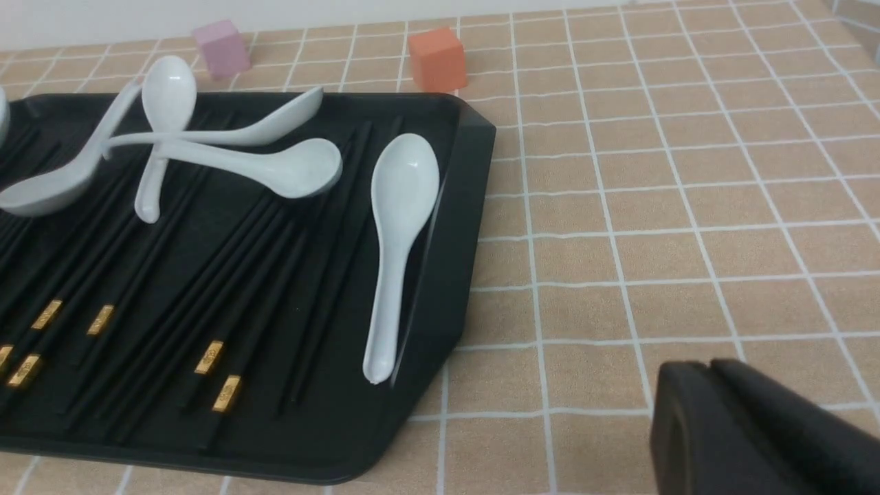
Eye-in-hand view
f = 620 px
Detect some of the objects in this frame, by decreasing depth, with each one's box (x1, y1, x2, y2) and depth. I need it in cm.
pink block: [192, 20, 252, 79]; 52.9 cm
white spoon: [134, 56, 197, 223]; 47.8 cm
orange block: [408, 28, 468, 92]; 47.5 cm
white spoon: [106, 87, 323, 149]; 45.2 cm
white spoon: [0, 82, 140, 217]; 40.2 cm
white spoon: [154, 139, 342, 199]; 38.7 cm
white spoon: [363, 134, 439, 384]; 38.4 cm
black chopstick: [72, 167, 209, 368]; 34.1 cm
black chopstick: [107, 210, 286, 442]; 31.4 cm
black chopstick: [58, 192, 272, 430]; 31.2 cm
black tray: [0, 94, 495, 484]; 29.3 cm

